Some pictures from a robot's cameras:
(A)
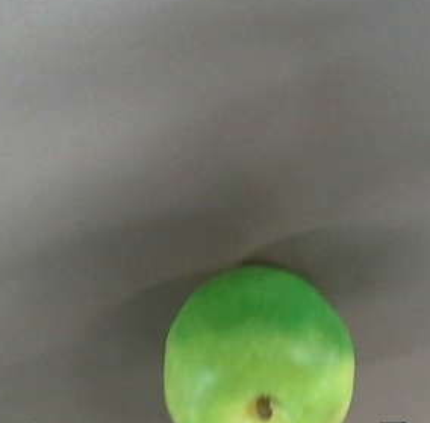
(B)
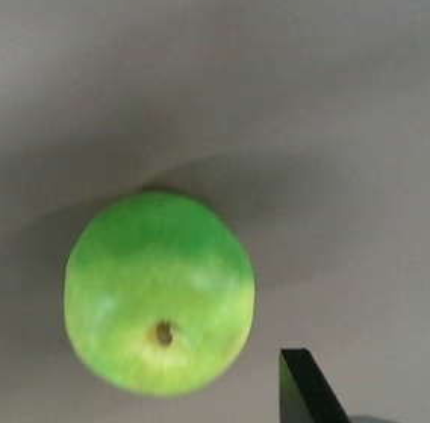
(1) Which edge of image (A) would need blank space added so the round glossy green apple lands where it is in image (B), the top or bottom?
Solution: Bottom.
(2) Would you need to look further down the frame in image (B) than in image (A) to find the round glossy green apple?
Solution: No.
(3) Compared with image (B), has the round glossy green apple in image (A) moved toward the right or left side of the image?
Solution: Right.
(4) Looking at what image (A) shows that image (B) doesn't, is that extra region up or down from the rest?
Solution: Up.
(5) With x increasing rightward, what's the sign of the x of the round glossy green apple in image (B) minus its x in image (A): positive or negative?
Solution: Negative.
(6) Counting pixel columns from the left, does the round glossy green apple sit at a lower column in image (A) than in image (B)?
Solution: No.
